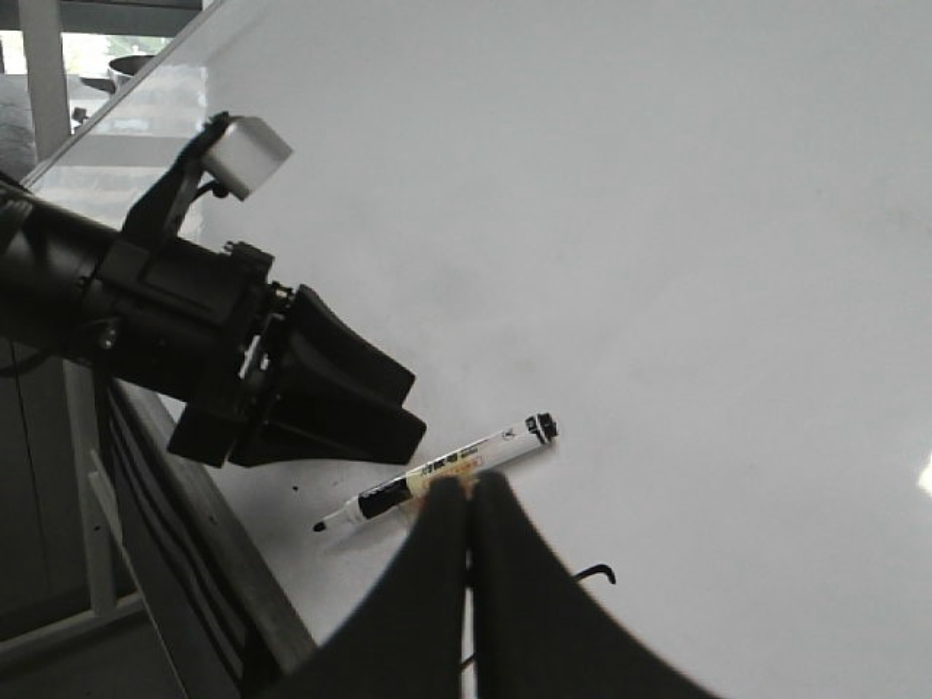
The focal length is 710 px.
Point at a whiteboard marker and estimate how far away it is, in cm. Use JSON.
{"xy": [535, 433], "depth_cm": 36.4}
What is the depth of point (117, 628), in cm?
127.6
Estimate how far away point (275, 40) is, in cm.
75.4
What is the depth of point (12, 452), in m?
1.10
